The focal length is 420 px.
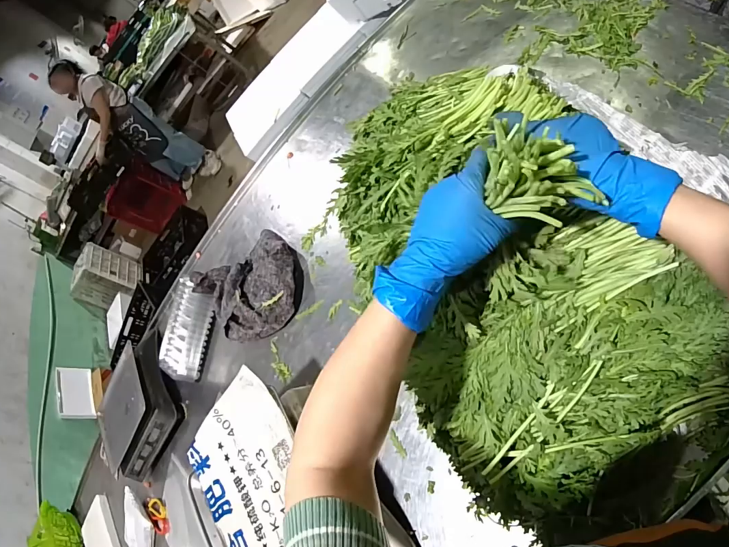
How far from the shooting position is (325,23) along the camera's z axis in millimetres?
1833

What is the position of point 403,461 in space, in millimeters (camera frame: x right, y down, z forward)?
(50, 276, 571)

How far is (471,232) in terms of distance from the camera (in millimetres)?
316

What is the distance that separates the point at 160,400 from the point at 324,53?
1.68 metres

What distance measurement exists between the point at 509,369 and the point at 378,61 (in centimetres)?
80.1

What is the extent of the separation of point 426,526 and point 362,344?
374 mm

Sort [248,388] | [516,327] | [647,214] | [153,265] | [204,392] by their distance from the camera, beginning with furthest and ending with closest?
[153,265]
[204,392]
[248,388]
[516,327]
[647,214]

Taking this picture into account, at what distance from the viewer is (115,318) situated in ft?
10.15

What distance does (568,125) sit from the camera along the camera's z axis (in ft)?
0.94

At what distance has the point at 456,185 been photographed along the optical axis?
32.8cm

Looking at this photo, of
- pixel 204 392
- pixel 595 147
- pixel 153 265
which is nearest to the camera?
pixel 595 147

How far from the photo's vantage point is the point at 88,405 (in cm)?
217.0

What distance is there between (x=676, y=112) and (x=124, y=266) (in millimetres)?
3935

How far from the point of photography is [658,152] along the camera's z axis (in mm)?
441

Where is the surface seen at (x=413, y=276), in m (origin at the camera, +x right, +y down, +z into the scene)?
(0.037, 0.002, 0.321)

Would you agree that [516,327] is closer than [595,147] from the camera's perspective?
No

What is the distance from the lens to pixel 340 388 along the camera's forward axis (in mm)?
308

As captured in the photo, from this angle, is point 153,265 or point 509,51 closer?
point 509,51

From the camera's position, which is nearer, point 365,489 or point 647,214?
point 647,214

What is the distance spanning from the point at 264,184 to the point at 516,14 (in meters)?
0.70

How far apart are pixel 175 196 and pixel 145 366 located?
2294mm

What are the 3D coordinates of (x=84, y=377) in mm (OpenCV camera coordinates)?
(-2105, 759, 2527)

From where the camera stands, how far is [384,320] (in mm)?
318
